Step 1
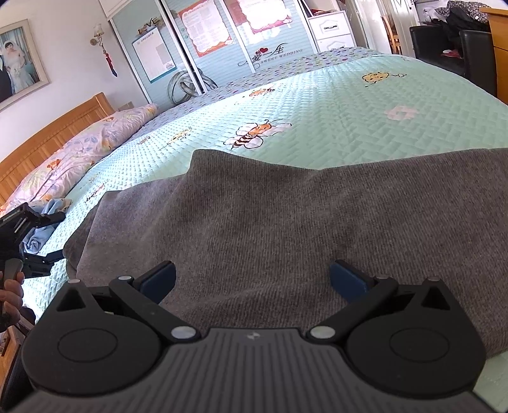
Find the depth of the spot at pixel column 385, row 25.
274.3cm
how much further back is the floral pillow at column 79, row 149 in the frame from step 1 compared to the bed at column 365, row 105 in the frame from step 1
84.5cm
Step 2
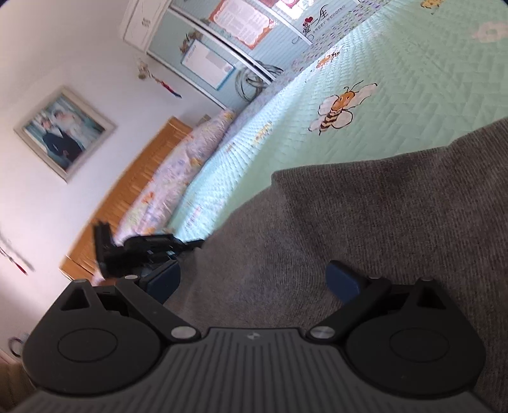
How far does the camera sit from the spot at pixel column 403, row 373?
3.8cm
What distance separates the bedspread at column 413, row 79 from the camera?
18.5cm
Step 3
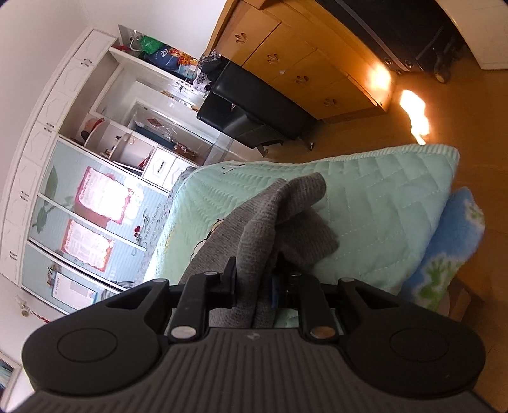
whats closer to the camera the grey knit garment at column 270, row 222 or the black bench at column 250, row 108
the grey knit garment
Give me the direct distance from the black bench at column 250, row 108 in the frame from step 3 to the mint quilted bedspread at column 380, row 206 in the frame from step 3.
106.4cm
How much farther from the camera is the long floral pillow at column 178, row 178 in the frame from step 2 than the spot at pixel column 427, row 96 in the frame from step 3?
83.8cm
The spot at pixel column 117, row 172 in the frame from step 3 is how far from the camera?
221.2cm
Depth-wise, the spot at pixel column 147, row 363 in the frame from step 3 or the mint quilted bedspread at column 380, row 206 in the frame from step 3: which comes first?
the spot at pixel column 147, row 363 in the frame from step 3
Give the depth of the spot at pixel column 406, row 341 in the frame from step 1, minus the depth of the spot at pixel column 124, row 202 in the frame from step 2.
-163.5cm
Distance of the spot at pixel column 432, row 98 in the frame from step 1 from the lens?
26.5cm
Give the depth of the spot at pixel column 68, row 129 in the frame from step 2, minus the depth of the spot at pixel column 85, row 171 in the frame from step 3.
-47.7cm
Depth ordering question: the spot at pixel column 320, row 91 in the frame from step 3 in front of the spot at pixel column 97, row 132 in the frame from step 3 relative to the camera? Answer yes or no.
yes
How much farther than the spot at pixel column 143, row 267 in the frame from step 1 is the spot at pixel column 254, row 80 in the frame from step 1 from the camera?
89.9cm
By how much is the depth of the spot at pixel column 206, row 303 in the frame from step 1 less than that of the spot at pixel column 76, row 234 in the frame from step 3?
199.7cm
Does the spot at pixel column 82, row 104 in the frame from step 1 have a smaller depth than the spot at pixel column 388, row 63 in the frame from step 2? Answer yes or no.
no
